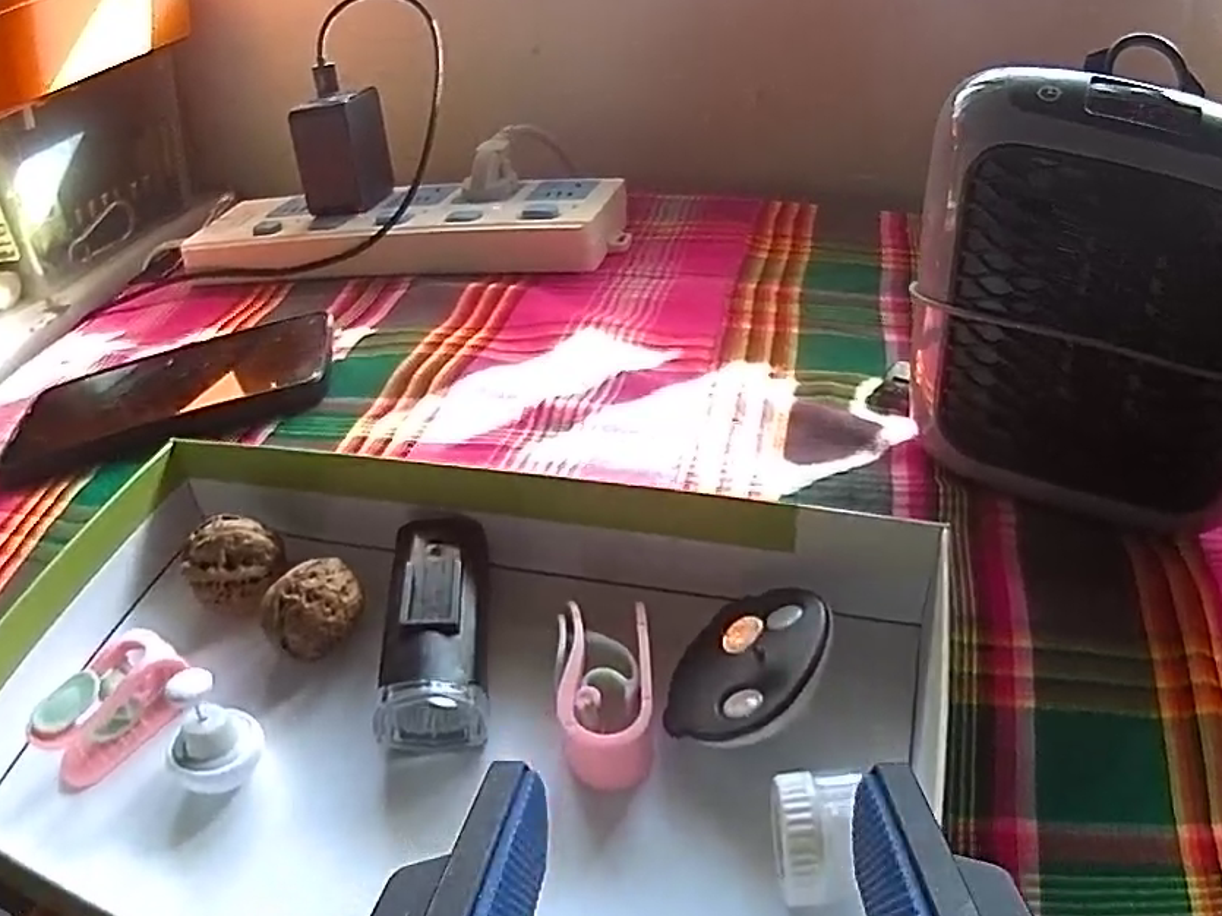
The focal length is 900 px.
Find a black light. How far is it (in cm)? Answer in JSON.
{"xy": [432, 651], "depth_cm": 20.5}
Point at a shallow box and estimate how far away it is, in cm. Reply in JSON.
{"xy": [488, 490], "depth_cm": 23.7}
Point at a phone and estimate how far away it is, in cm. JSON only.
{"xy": [173, 392], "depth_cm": 32.9}
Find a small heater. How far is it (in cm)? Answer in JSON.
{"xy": [1117, 297], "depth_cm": 21.7}
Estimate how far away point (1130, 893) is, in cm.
17.4
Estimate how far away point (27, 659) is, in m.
0.203
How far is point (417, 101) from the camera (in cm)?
53.2
